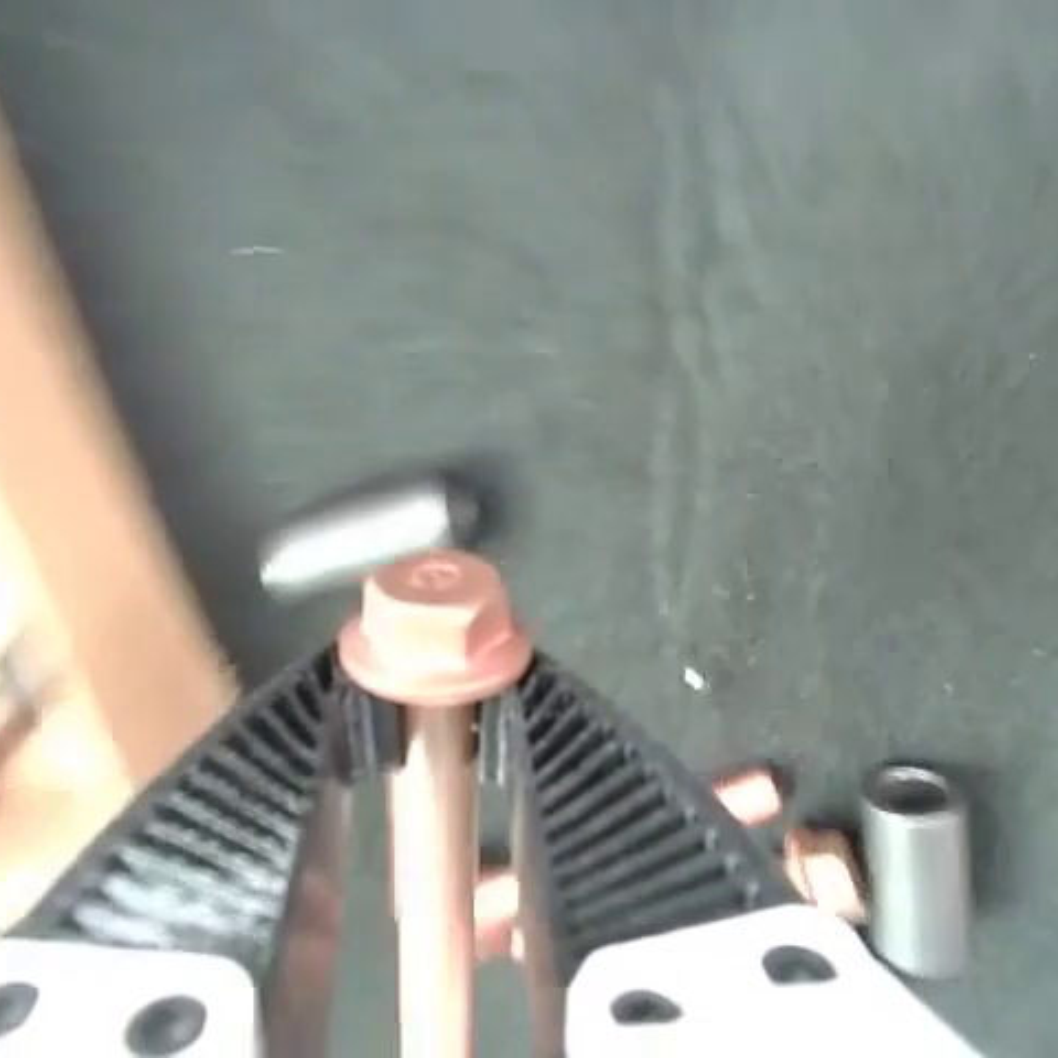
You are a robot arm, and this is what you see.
[request] The standing sleeve at 918,867 less wide than 0.03 meters?
A. No
B. Yes
[reply] B
[request] Measure longest side of the standing sleeve at 918,867.
A. 0.02 meters
B. 0.04 meters
C. 0.01 meters
[reply] B
